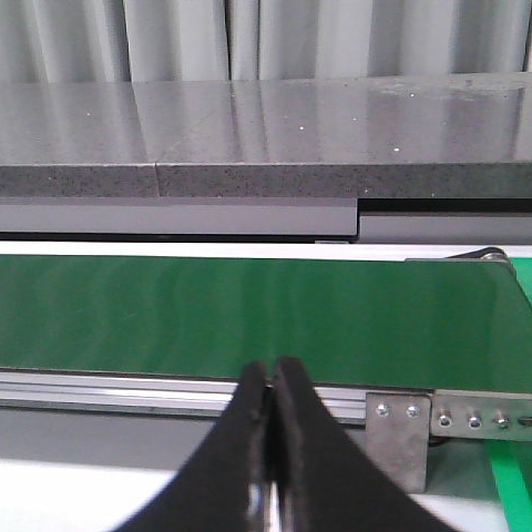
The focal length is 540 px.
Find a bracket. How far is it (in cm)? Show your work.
Location: (397, 416)
Edges: (366, 443), (427, 443)
Size in the image = 427 − 366 = 61 px
Actual size ≈ 3.2 cm
Depth = focal length × actual size ÷ size in the image = 540 × 3.2 ÷ 61 = 28.3 cm
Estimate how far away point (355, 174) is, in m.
0.575
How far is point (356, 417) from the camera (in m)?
0.301
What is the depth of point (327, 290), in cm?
38.4
